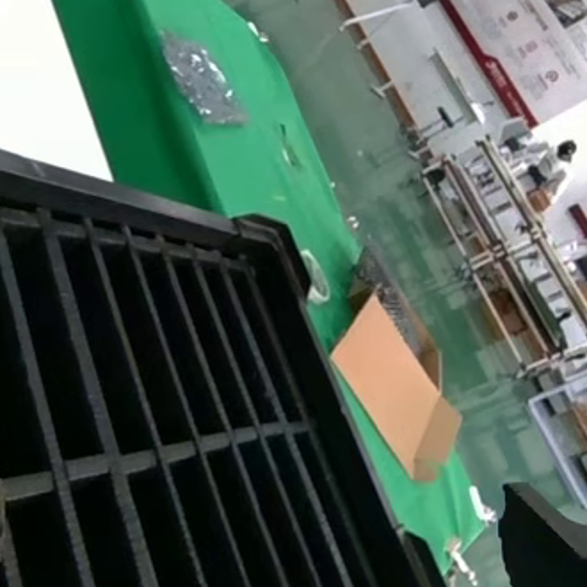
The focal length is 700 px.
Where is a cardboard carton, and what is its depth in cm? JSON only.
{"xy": [394, 377], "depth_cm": 117.4}
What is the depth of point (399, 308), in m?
1.34
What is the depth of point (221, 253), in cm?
58.0
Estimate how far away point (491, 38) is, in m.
6.05
